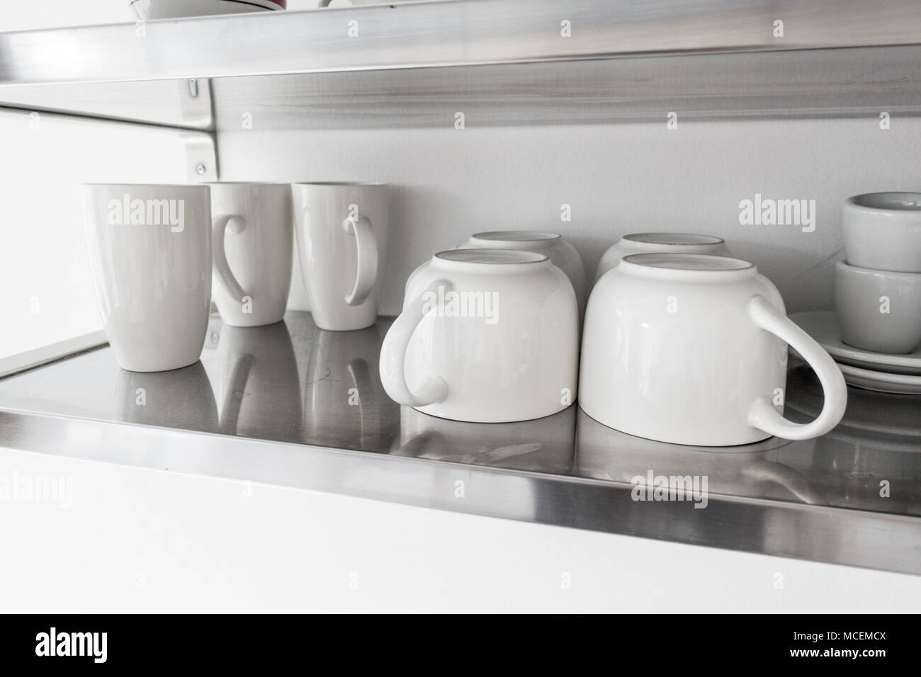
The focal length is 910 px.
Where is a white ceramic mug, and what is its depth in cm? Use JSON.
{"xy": [696, 353], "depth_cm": 46.6}
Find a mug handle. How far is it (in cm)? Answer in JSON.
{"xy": [818, 366], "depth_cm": 44.2}
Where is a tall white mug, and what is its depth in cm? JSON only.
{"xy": [150, 270], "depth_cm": 57.0}
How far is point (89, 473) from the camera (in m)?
0.594
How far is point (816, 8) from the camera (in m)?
0.393
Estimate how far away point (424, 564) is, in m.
0.536
